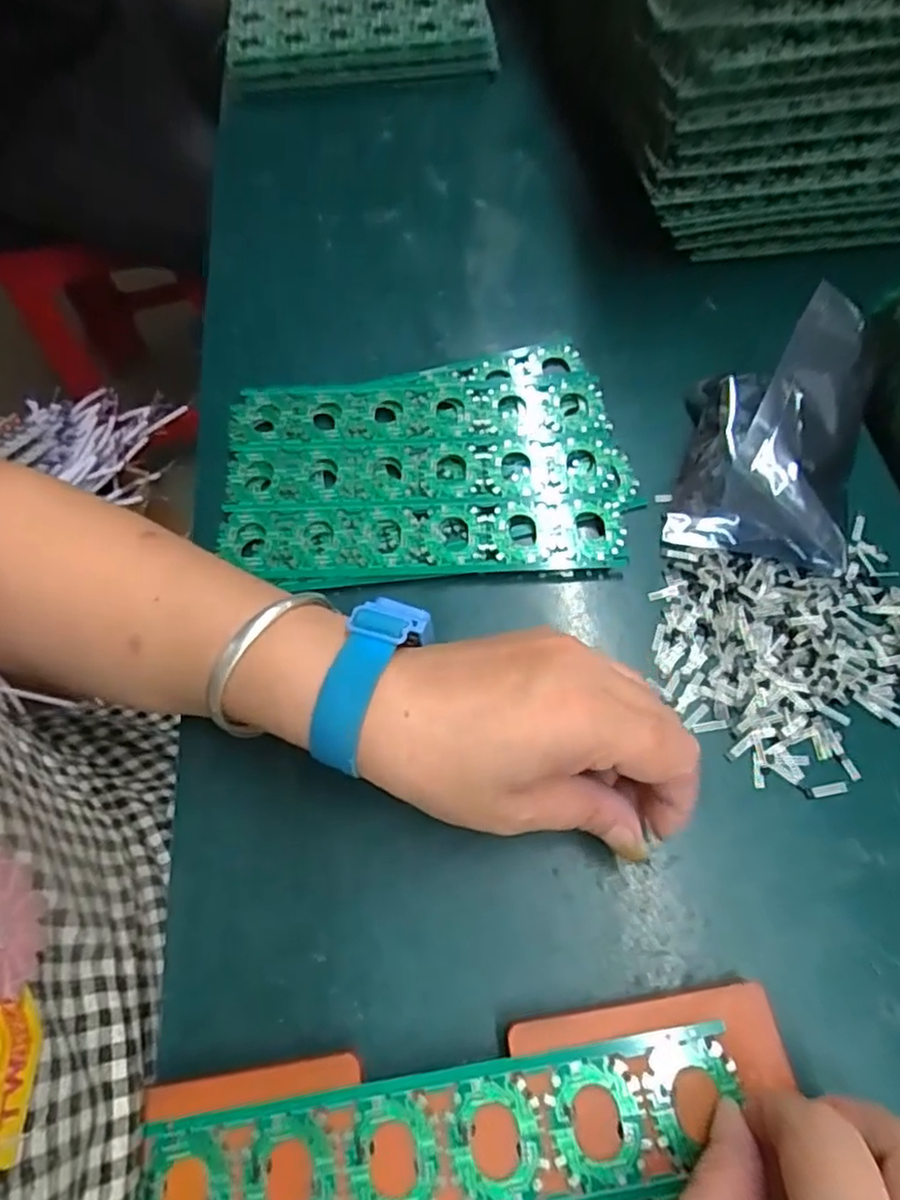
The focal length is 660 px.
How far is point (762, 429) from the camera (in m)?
0.30
